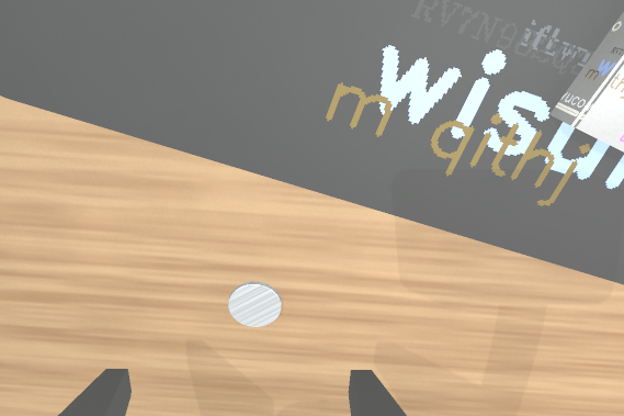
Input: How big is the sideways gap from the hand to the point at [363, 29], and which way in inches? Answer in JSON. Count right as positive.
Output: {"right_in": 1.5}
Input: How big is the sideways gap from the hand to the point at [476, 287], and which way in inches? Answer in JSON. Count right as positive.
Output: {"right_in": 3.4}
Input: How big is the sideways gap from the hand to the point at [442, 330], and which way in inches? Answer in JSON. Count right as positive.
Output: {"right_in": 3.0}
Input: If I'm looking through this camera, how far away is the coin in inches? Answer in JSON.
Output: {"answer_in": 6.4}
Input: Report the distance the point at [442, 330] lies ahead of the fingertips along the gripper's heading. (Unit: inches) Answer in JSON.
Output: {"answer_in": 1.2}
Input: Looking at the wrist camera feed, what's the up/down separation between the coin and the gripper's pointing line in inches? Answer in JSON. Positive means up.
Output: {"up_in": 0.1}
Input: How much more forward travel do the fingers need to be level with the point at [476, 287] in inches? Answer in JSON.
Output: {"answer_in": 1.2}
